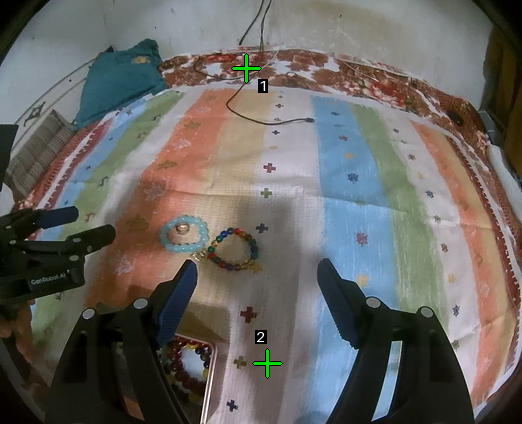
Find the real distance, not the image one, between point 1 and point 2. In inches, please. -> 31.9 in
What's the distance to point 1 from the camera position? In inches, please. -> 23.3 in
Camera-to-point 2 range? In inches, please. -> 6.6 in
